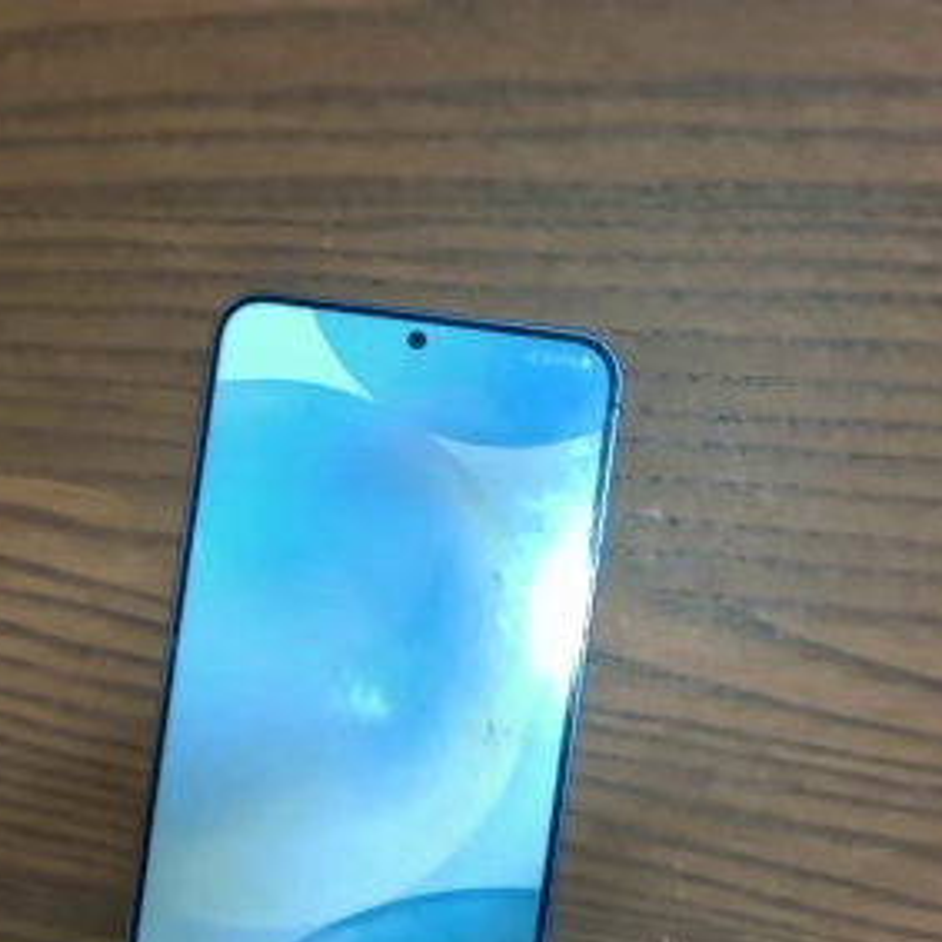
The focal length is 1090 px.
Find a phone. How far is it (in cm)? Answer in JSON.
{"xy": [394, 544], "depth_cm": 19.6}
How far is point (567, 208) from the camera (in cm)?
20.6
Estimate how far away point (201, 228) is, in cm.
20.7
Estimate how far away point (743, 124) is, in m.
0.206
